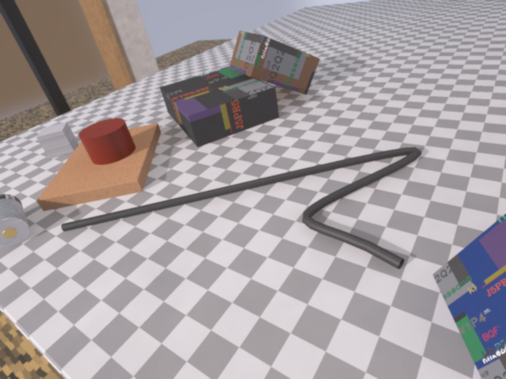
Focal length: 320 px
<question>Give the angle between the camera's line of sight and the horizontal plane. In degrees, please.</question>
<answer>35 deg.</answer>
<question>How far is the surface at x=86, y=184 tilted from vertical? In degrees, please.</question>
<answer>90 deg.</answer>
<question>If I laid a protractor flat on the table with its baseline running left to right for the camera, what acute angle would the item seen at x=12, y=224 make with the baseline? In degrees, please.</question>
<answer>51 deg.</answer>
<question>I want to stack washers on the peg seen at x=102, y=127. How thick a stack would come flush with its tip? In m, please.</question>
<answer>0.030 m.</answer>
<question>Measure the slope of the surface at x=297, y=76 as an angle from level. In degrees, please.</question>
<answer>90 deg.</answer>
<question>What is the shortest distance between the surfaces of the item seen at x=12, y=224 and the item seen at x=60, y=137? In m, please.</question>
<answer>0.115 m.</answer>
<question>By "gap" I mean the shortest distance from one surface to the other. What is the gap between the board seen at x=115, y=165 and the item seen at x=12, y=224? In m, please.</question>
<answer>0.011 m.</answer>
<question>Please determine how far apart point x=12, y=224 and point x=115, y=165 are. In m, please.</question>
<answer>0.099 m.</answer>
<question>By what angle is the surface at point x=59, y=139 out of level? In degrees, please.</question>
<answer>90 deg.</answer>
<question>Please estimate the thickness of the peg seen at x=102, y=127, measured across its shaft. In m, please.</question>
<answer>0.047 m.</answer>
